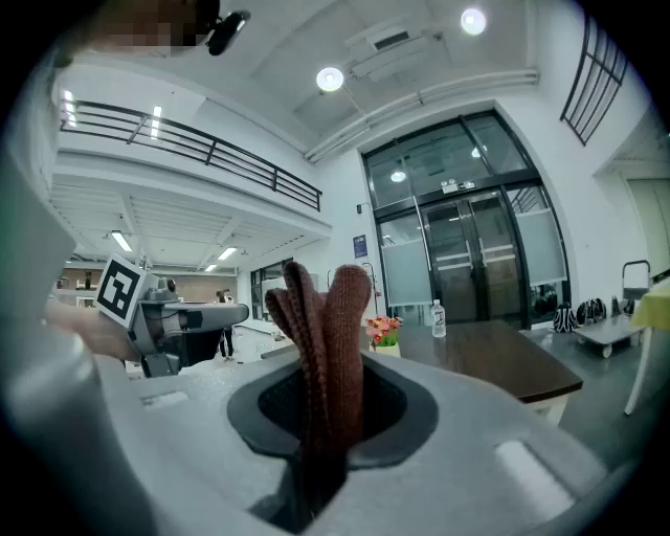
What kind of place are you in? A large white indoor hall
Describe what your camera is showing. A gripper with reddish-brown textured fingers is in front of a dark table holding a small pot of flowers and a clear bottle, in a bright white hall with tall glass doors and an upper railing.
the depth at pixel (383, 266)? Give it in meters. About 3.24m
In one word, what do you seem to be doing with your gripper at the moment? Moving
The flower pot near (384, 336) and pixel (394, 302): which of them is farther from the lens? Pixel (394, 302)
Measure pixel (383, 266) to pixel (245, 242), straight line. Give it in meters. About 3.64m
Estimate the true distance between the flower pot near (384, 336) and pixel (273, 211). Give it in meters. About 2.64m
